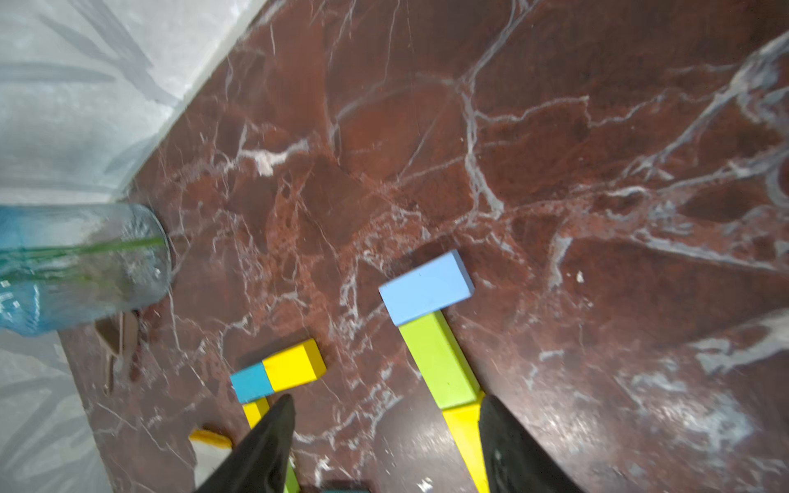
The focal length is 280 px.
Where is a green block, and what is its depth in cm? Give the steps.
Location: (431, 343)
Edges: (421, 372), (461, 351)
Size in pixels = sqrt((461 - 421)**2 + (372 - 351)**2) = 45 px
True size ~ 3.2 cm
Distance from the camera = focal length * true size / size in pixels = 280 * 3.2 / 45 = 19.9 cm
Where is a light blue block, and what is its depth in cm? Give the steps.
Location: (437, 284)
Edges: (386, 308), (466, 271)
Size in pixels = sqrt((466 - 386)**2 + (308 - 271)**2) = 88 px
True size ~ 6.2 cm
Distance from the camera = focal length * true size / size in pixels = 280 * 6.2 / 88 = 19.7 cm
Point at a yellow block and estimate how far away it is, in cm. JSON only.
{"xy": [294, 367], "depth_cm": 25.3}
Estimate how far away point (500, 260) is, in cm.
17.8
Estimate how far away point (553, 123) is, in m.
0.16
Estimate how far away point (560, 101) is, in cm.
15.4
